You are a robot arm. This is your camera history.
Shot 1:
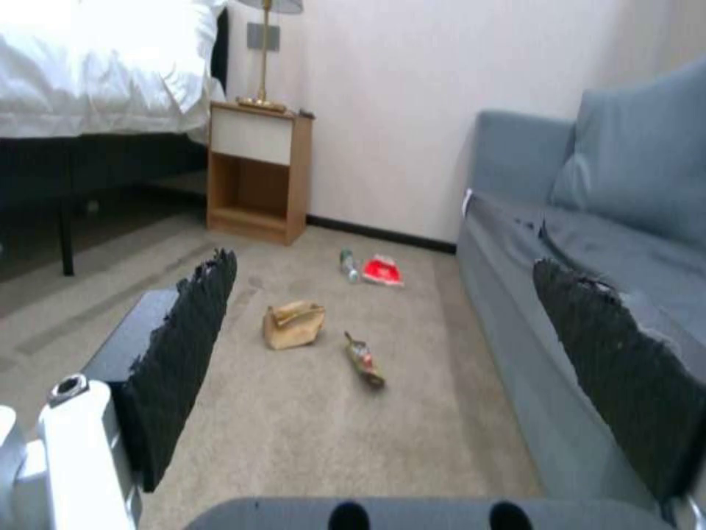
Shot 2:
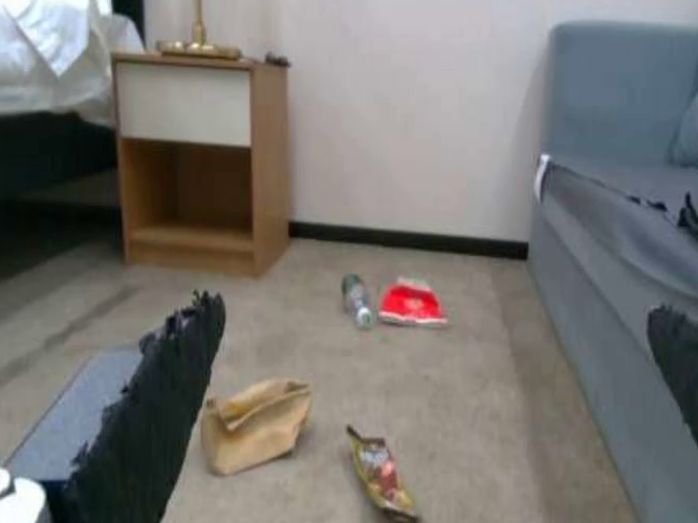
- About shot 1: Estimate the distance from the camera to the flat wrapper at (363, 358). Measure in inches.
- 36.5 inches
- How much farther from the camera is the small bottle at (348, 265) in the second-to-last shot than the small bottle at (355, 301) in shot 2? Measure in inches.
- 7.7 inches
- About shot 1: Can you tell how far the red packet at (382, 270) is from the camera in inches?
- 56.3 inches
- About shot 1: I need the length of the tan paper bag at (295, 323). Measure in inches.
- 6.7 inches
